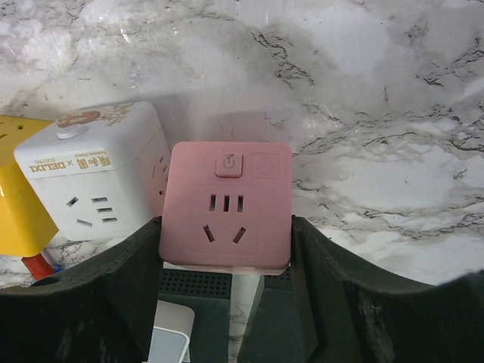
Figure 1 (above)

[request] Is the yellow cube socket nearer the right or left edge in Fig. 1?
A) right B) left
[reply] B
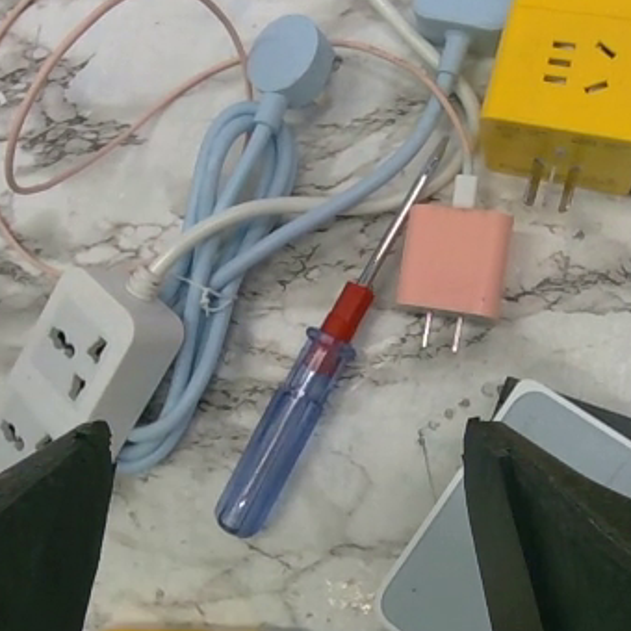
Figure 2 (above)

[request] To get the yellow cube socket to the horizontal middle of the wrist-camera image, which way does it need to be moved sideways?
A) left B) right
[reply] A
